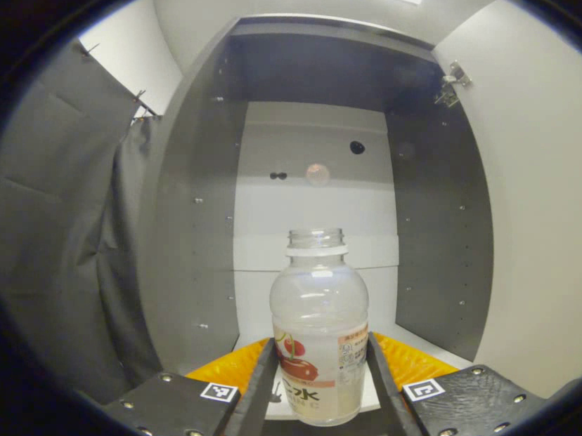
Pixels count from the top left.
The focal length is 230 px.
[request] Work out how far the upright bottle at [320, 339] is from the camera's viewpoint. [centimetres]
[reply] Approx. 9.8 centimetres
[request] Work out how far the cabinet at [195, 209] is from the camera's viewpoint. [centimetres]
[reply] Approx. 25.1 centimetres
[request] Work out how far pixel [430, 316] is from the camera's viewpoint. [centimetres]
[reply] Approx. 32.4 centimetres
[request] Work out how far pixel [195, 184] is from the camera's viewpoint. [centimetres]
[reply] Approx. 24.6 centimetres
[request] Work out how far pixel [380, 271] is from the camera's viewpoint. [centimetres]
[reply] Approx. 47.0 centimetres
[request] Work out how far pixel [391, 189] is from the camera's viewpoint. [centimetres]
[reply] Approx. 50.5 centimetres
